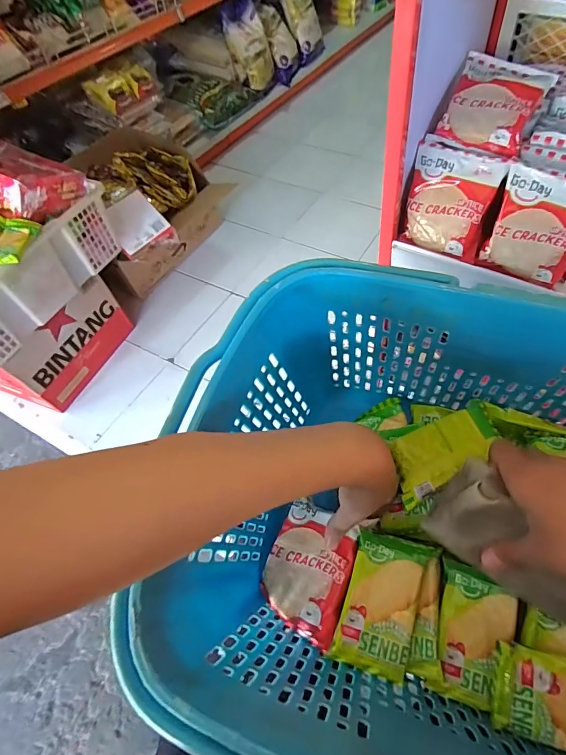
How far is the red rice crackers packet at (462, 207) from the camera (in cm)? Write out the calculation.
Edges: (466, 150), (432, 251)
Real span ≈ 11.2 cm
Span in pixels = √((466 − 432)² + (251 − 150)²) = 107 px
Focal length ≈ 400 px
Depth = focal length × real span / span in pixels = 400 × 11.2 / 107 = 41.9 cm
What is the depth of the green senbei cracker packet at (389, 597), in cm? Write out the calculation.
Edges: (401, 538), (363, 671)
Real span ≈ 10.8 cm
Span in pixels = √((401 − 363)² + (671 − 538)²) = 138 px
Depth = focal length × real span / span in pixels = 400 × 10.8 / 138 = 31.3 cm
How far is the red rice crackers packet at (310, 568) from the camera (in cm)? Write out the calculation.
Edges: (330, 513), (294, 630)
Real span ≈ 10.7 cm
Span in pixels = √((330 − 294)² + (630 − 513)²) = 122 px
Depth = focal length × real span / span in pixels = 400 × 10.7 / 122 = 35.1 cm
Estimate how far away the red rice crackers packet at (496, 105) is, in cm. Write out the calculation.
Edges: (514, 62), (474, 150)
Real span ≈ 9.8 cm
Span in pixels = √((514 − 474)² + (150 − 62)²) = 97 px
Depth = focal length × real span / span in pixels = 400 × 9.8 / 97 = 40.4 cm
